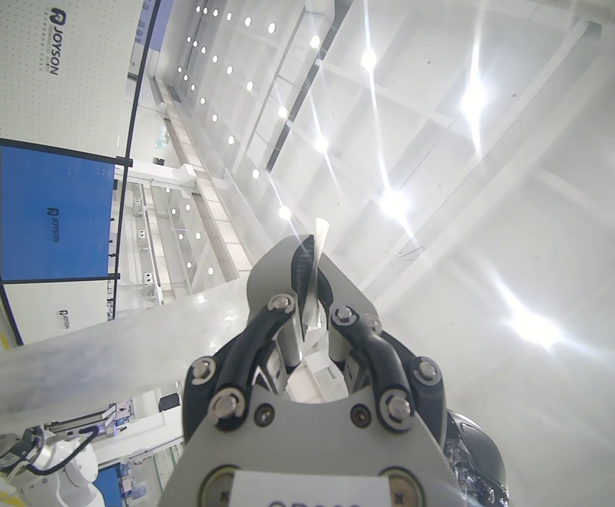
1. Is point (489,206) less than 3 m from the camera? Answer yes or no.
no
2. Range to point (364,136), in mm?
~6216 mm
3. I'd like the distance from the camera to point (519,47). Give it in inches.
~157.3 in
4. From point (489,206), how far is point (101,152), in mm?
~6258 mm
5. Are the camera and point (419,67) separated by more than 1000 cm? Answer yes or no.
no
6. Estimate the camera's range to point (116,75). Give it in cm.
~149.2 cm
